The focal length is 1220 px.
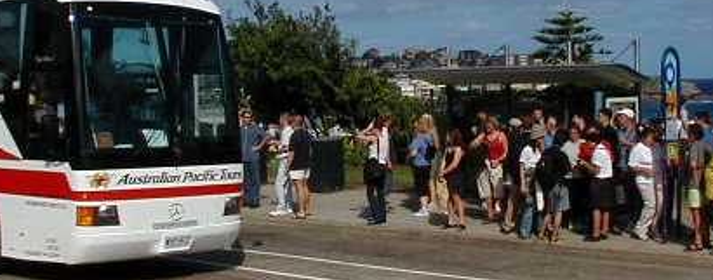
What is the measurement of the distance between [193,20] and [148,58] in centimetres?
74

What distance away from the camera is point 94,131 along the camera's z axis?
12.0 m

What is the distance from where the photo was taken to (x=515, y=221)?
58.9ft

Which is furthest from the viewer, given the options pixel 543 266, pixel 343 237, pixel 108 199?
pixel 343 237

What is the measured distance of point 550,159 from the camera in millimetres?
15749

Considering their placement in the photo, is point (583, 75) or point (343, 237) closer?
point (343, 237)

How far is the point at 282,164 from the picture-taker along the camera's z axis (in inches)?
796

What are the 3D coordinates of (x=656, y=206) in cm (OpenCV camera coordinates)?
(393, 87, 1587)

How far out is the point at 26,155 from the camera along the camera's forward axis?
12488mm

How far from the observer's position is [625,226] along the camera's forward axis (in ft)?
56.5

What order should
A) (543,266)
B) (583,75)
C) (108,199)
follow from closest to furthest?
1. (108,199)
2. (543,266)
3. (583,75)

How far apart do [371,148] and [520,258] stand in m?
3.76

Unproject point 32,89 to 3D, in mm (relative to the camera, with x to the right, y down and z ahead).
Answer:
(-3283, -511, 12411)

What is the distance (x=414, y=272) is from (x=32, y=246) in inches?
164

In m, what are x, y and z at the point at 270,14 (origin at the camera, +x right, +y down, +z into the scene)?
(-3.27, -4.76, 46.34)

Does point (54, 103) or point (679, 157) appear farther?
point (679, 157)

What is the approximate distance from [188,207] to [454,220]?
5852 mm

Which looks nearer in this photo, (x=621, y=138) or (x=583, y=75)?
(x=621, y=138)

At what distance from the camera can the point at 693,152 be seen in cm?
1489

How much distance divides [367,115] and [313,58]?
334 cm

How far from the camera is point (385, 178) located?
18.2 meters

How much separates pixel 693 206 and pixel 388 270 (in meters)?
3.94

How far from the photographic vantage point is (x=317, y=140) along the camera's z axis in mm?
23887
